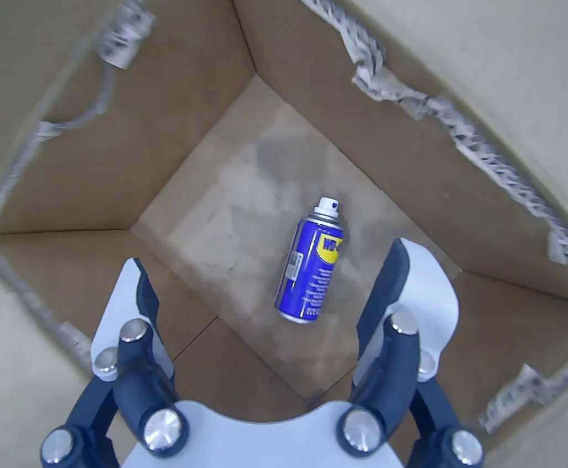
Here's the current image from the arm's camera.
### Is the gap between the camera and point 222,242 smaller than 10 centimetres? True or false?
false

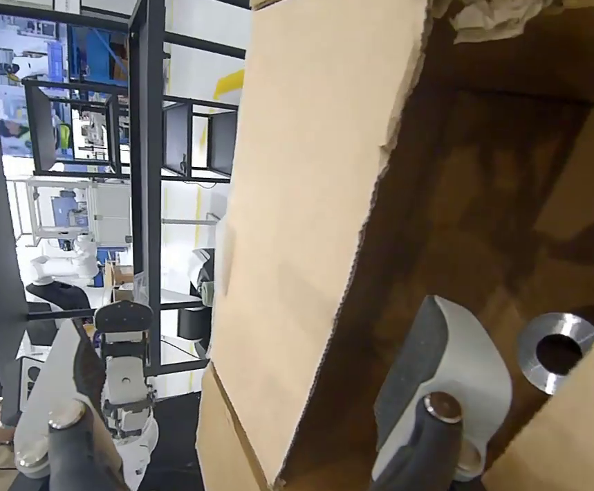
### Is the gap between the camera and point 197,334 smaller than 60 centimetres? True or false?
false

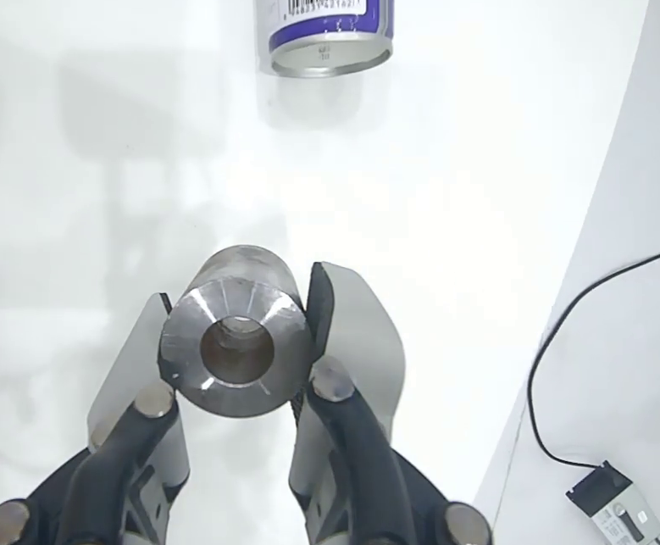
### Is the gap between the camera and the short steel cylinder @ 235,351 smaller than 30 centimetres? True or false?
true

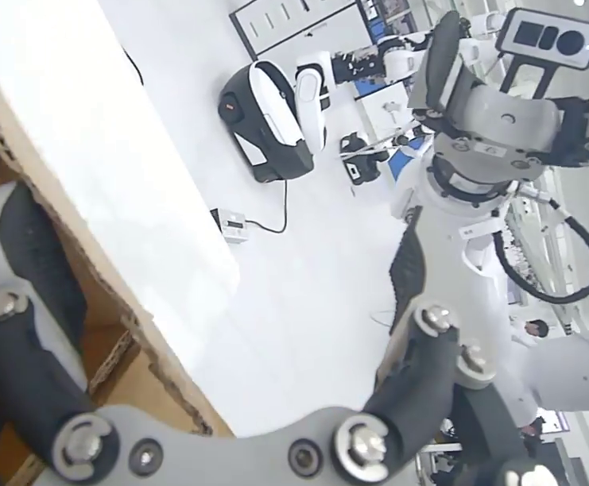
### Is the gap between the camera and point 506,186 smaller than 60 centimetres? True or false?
true

